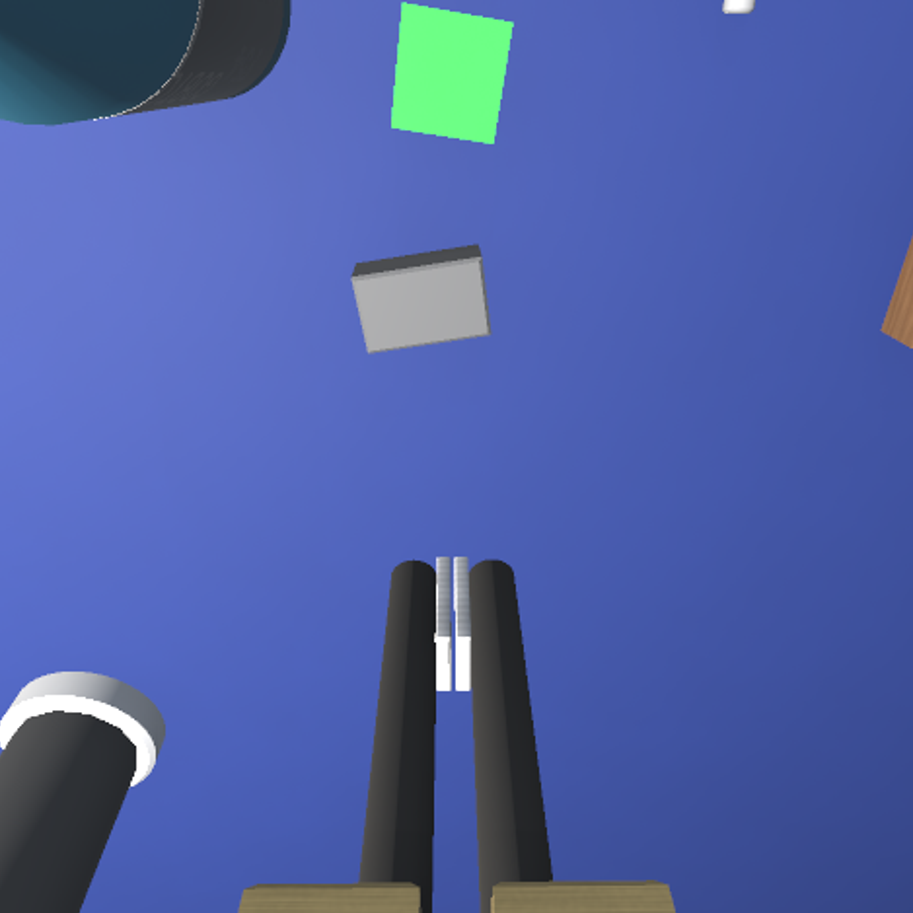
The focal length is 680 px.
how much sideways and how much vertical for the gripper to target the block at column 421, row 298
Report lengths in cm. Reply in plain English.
Move 1.1 cm left and 0.2 cm up.
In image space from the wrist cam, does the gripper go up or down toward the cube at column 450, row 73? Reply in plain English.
Up, in the image.
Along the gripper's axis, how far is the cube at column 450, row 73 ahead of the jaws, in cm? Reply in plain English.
15.7 cm forward.
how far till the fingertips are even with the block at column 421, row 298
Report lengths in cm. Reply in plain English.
Close to 16.5 cm.
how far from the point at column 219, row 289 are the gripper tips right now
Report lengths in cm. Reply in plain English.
Close to 21.2 cm.
